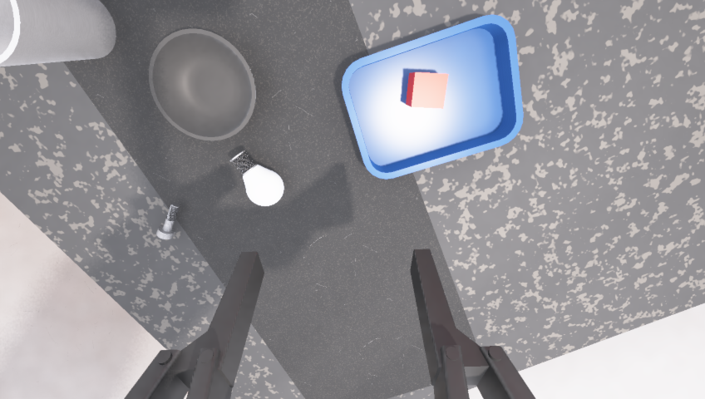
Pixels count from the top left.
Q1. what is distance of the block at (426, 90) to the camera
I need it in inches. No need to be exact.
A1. 9

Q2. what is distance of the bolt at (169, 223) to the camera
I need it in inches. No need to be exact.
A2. 12

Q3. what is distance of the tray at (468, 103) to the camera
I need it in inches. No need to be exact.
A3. 10

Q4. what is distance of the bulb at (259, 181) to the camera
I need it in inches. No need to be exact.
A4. 10

